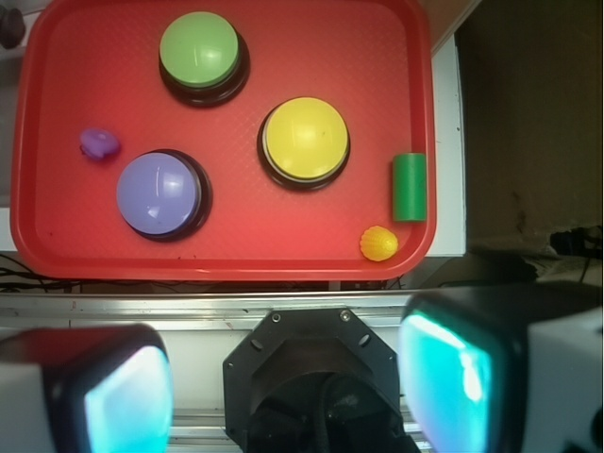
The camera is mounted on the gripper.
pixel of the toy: (97,143)
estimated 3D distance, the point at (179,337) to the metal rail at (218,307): 5 centimeters.
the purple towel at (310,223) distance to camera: Purple towel not found.
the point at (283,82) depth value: 31 centimeters.
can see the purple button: YES.
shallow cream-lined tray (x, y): No shallow cream-lined tray in view.
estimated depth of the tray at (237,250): 30 centimeters.
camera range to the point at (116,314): 29 centimeters.
